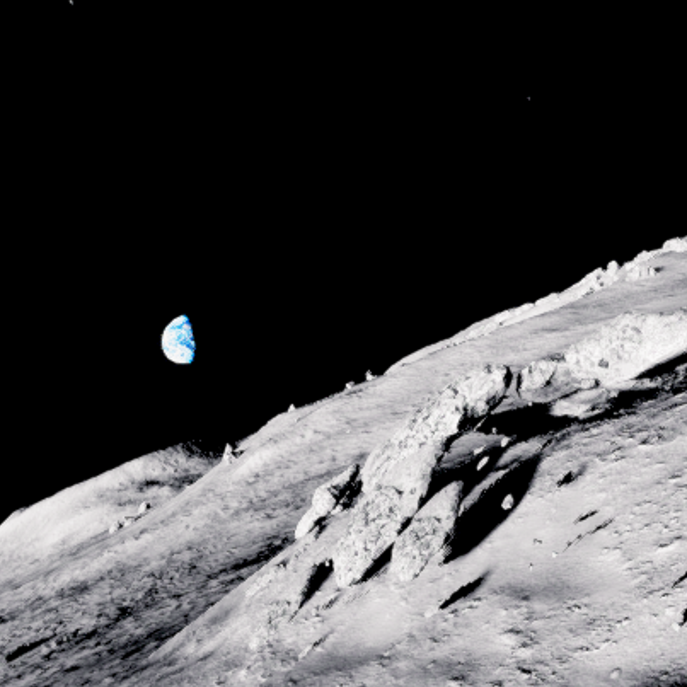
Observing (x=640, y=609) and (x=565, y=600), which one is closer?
(x=640, y=609)

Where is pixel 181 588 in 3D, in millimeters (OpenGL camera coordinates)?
(-8398, -13171, -30180)

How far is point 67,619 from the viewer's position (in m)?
39.6

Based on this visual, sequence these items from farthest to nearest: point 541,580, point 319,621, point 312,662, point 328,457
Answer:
point 328,457
point 319,621
point 312,662
point 541,580

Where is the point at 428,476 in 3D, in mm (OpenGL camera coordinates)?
(961, -1478, -5902)

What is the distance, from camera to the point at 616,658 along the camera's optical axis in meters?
2.58

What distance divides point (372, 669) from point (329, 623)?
51.0 inches

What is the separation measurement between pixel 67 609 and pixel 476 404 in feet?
161

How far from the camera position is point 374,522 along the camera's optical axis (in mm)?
5705

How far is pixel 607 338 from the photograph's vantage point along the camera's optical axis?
5607 millimetres

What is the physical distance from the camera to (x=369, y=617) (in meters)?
4.67

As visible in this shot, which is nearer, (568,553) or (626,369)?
(568,553)

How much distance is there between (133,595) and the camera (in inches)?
1448

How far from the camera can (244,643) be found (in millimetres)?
6056

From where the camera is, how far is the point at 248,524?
46477mm

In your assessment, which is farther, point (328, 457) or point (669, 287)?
point (669, 287)

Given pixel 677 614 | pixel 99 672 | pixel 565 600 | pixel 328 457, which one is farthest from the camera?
pixel 328 457

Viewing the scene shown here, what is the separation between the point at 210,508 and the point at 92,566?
51.6ft

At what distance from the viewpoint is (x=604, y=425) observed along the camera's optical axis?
5.70m

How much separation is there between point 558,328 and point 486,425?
67.9 metres

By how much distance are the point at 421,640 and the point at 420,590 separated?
29.7 inches

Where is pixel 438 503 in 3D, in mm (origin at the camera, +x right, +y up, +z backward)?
(875, -1450, -4803)

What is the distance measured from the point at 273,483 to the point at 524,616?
2423 inches
